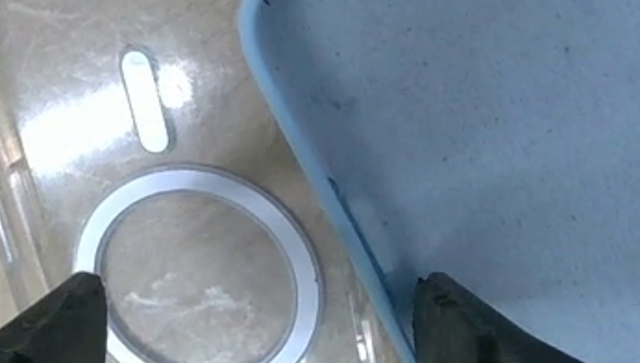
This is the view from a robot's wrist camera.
| distance from camera to the spot at pixel x=516, y=239 | 160mm |
| the spot at pixel x=443, y=50 distance from lens | 150mm |
| depth to the spot at pixel x=413, y=226 | 162mm |
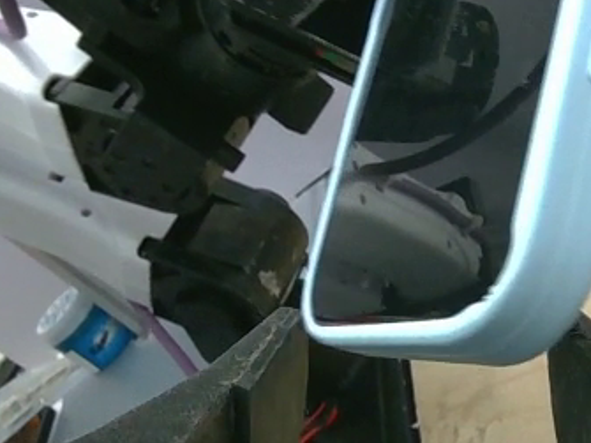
| distance from camera to the spot at pixel x=445, y=366 | 437mm |
| the spot at pixel x=560, y=67 distance from lens | 83mm |
| depth to the spot at pixel x=256, y=99 | 301mm |
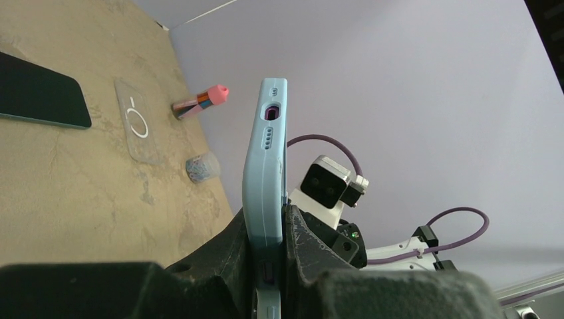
| distance from camera to the spot at pixel x=400, y=31 | 768mm |
| the spot at pixel x=328, y=164 distance from lens | 287mm |
| depth to the spot at pixel x=303, y=258 | 78mm |
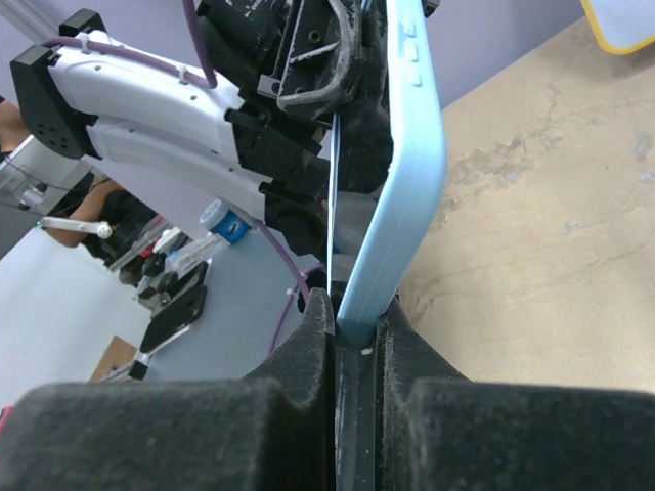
| distance from camera to the spot at pixel x=255, y=291 | 683mm |
| the spot at pixel x=588, y=152 distance from lens | 398mm |
| depth to the spot at pixel x=519, y=118 | 506mm |
